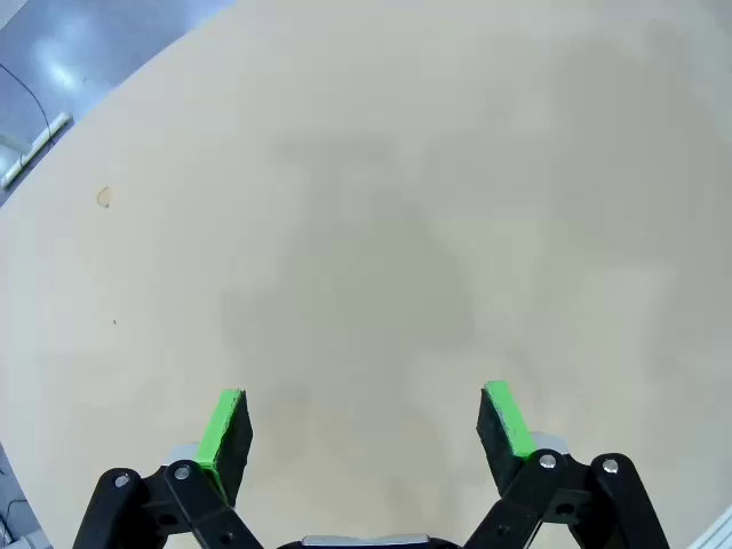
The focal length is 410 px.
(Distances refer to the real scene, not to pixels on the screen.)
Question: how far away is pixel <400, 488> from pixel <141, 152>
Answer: ~0.315 meters.

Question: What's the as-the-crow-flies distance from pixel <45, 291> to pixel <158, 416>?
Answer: ~0.162 meters.

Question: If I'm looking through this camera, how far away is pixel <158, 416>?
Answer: ~0.264 meters.

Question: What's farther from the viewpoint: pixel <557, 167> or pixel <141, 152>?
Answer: Pixel <141, 152>.

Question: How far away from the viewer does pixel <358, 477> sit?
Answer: ~0.244 meters.

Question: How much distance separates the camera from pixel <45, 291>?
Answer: ~0.289 meters.

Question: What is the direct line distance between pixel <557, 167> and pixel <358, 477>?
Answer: ~0.242 meters.

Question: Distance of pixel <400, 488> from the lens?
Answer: ~0.241 meters.

